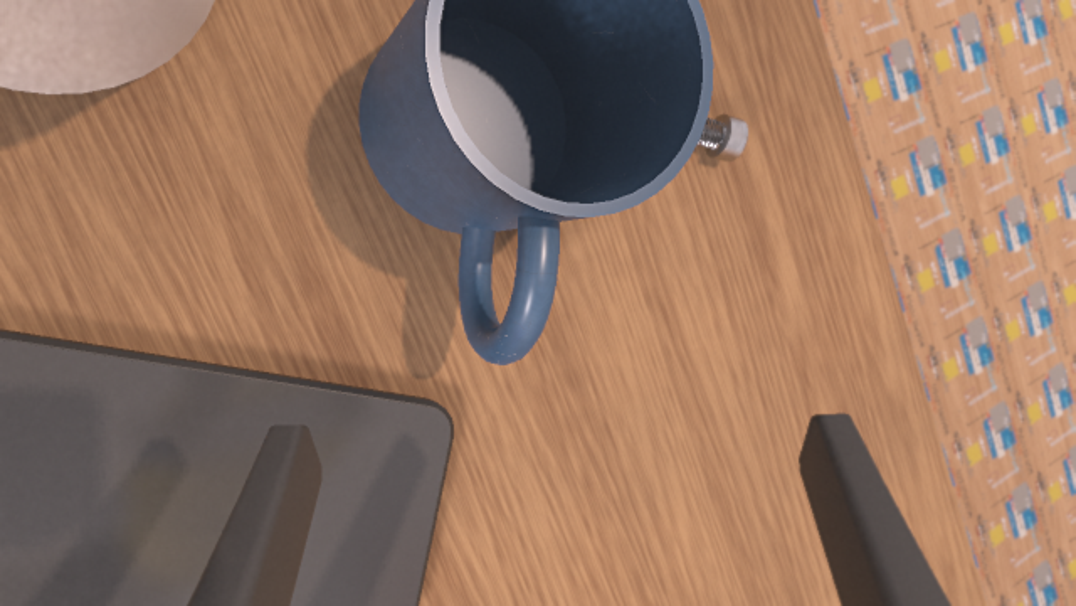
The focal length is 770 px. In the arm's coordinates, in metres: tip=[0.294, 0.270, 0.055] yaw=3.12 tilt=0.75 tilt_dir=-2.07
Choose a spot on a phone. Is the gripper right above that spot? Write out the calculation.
Phone: at (175, 465)
Going straight down, the gripper lands at: (378, 352)
Offset right in the image ≈ -0.057 m
Offset up in the image ≈ -0.026 m
Image right, in the arm's axes = (cos(yaw), sin(yaw)) = (cos(3.12), sin(3.12)) = (-1.000, 0.022)
Image up, in the arm's axes = (-sin(yaw), cos(yaw)) = (-0.022, -1.000)
Move = offset right × image right + offset up × image up = -0.057 × (-1.000, 0.022) + (-0.026) × (-0.022, -1.000) = (0.058, 0.025) m
New position = tip + move = (0.294, 0.270) + (0.058, 0.025) = (0.352, 0.295) m
Length of the move = √(0.058² + 0.025²) = 0.063 m
Lined up (within 0.02 m)? 0.063 ≥ 0.02, so no
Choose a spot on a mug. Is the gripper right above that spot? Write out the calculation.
Mug: at (540, 123)
Going straight down, the gripper lands at: (378, 352)
Offset right in the image ≈ 0.053 m
Offset up in the image ≈ 0.071 m
Image right, in the arm's axes = (cos(yaw), sin(yaw)) = (cos(3.12), sin(3.12)) = (-1.000, 0.022)
Image up, in the arm's axes = (-sin(yaw), cos(yaw)) = (-0.022, -1.000)
Move = offset right × image right + offset up × image up = 0.053 × (-1.000, 0.022) + 0.071 × (-0.022, -1.000) = (-0.055, -0.070) m
New position = tip + move = (0.294, 0.270) + (-0.055, -0.070) = (0.239, 0.200) m
Length of the move = √((-0.055)² + (-0.070)²) = 0.089 m
Lined up (within 0.02 m)? 0.089 ≥ 0.02, so no
